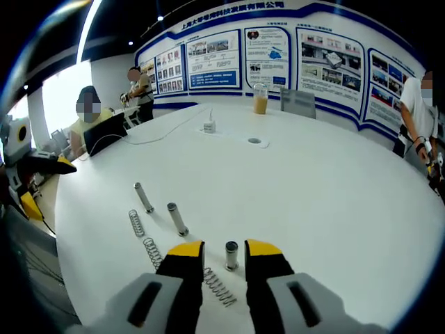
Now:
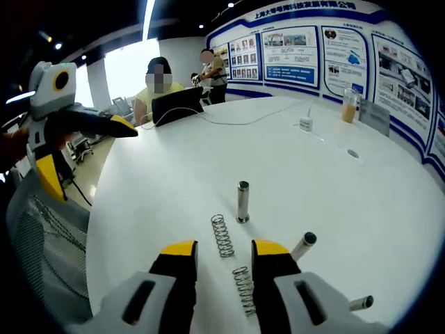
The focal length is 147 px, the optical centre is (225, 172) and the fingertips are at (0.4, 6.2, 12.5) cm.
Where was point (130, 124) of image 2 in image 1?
[71, 162]
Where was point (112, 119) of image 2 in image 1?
[59, 160]
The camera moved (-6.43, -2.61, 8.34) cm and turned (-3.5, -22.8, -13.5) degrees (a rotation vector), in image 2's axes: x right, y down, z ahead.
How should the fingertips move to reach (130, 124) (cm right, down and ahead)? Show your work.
Same point in image 1: (71, 162)
Lens distortion: too large to triangulate
Depth ≈ 16.0 cm
Right of the camera ≈ -12.8 cm
Down from the camera ≈ -6.4 cm
From the fingertips = (right, down, depth) − fingertips = (-12.8, -6.4, 16.0) − (0.4, 6.2, 12.5) = (-13.2, -12.6, 3.5) cm
If I closed now, would that point be between the fingertips? no
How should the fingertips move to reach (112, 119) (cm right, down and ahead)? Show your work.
Same point in image 1: (59, 160)
Lens distortion: too large to triangulate
Depth ≈ 14.0 cm
Right of the camera ≈ -14.6 cm
Down from the camera ≈ -6.9 cm
From the fingertips = (right, down, depth) − fingertips = (-14.6, -6.9, 14.0) − (0.4, 6.2, 12.5) = (-15.0, -13.1, 1.5) cm
If I closed now, would that point be between the fingertips? no
